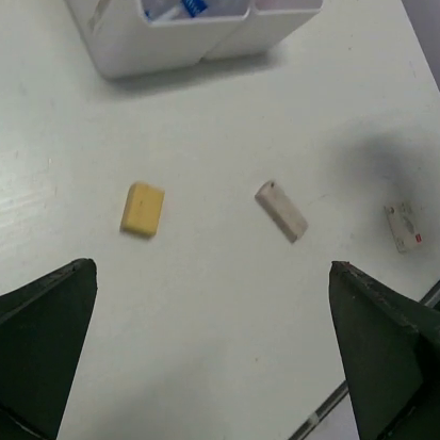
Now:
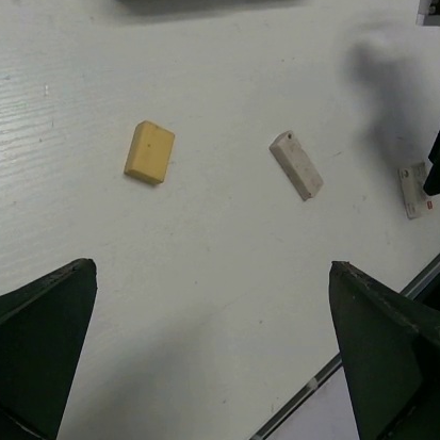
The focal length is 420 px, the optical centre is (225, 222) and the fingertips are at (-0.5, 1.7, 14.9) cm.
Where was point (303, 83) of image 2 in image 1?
[283, 136]
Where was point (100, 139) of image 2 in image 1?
[98, 200]
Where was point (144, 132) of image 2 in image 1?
[136, 192]
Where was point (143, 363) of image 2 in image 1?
[143, 402]
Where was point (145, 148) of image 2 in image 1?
[138, 205]
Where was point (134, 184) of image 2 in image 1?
[130, 238]
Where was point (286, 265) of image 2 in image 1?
[278, 303]
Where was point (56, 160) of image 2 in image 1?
[59, 222]
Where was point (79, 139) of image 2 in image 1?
[79, 202]
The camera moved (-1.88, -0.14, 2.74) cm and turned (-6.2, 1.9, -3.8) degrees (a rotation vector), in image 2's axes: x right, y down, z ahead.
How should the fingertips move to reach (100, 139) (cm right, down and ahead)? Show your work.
Same point in image 1: (98, 200)
Lens distortion: small
With the camera's turn undone = (98, 200) rotated by (6.2, -1.9, 3.8) degrees = (84, 144)
Disparity in x = 84 − 100 = -16 px
Pixels from centre = 84 − 225 = -141 px
Depth = (focal length × move right − pixels from centre × move ahead) ÷ disparity = (420 × (-1.88) − (-141) × 2.74) ÷ (-16) = (-789.6 − (-386.34)) ÷ (-16) = -403.26 ÷ (-16) = 25.2 cm
Right of the camera = (x − centre x) × depth ÷ focal length = (100 − 225) × 25.2 ÷ 420 = -7.5 cm
Down from the camera = (y − centre y) × depth ÷ focal length = (139 − 222) × 25.2 ÷ 420 = -5.0 cm
From the fingertips = (right, down, depth) − fingertips = (-7.5, -5.0, 25.2) − (-0.5, 1.7, 14.9) = (-7.0, -6.7, 10.3) cm
Between the fingers? no
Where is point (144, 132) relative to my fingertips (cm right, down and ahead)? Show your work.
Same point in image 1: (136, 192)
Lens distortion: small
With the camera's turn undone = (136, 192) rotated by (6.2, -1.9, 3.8) degrees = (124, 139)
Disparity in x = 124 − 144 = -20 px
Pixels from centre = 124 − 225 = -101 px
Depth = (focal length × move right − pixels from centre × move ahead) ÷ disparity = (420 × (-1.88) − (-101) × 2.74) ÷ (-20) = (-789.6 − (-276.74)) ÷ (-20) = -512.86 ÷ (-20) = 25.6 cm
Right of the camera = (x − centre x) × depth ÷ focal length = (144 − 225) × 25.6 ÷ 420 = -4.9 cm
Down from the camera = (y − centre y) × depth ÷ focal length = (132 − 222) × 25.6 ÷ 420 = -5.5 cm
From the fingertips = (right, down, depth) − fingertips = (-4.9, -5.5, 25.6) − (-0.5, 1.7, 14.9) = (-4.4, -7.2, 10.7) cm
Between the fingers? no
